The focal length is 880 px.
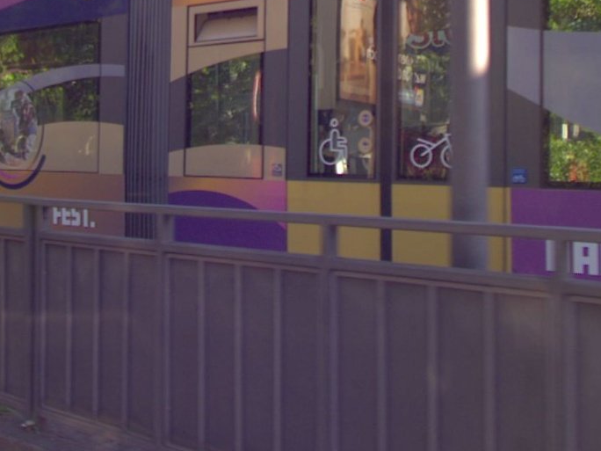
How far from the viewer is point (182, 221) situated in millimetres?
6605

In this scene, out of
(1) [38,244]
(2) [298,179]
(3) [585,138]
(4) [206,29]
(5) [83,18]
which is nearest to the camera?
(3) [585,138]

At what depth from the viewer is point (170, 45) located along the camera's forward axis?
658 centimetres

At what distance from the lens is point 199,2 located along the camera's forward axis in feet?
20.9

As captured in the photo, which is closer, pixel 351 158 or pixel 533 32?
pixel 533 32

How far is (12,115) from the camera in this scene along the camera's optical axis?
764 centimetres

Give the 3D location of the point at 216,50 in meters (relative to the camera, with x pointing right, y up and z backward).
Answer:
(-0.61, 1.24, -6.29)

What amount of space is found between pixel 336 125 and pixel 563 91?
216 centimetres

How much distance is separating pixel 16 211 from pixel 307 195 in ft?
10.3

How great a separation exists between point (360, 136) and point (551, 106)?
1.20 metres

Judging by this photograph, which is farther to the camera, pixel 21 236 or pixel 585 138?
pixel 21 236

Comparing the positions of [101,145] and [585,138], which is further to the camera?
[101,145]

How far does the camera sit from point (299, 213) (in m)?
5.96

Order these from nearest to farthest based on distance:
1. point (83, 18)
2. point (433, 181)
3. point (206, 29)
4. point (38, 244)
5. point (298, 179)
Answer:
point (433, 181), point (298, 179), point (206, 29), point (83, 18), point (38, 244)

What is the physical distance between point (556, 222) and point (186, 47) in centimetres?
295

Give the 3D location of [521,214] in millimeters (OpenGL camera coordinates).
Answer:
(1212, 70, -5089)

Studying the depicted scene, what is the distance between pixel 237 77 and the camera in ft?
20.9

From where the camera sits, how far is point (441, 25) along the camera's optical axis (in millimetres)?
5066

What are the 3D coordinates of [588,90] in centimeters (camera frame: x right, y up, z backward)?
(153, 71, -488)

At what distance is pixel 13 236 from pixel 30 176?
59 cm

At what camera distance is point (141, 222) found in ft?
22.7

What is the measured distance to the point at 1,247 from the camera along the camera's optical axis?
7.87m

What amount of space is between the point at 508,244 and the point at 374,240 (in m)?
0.87
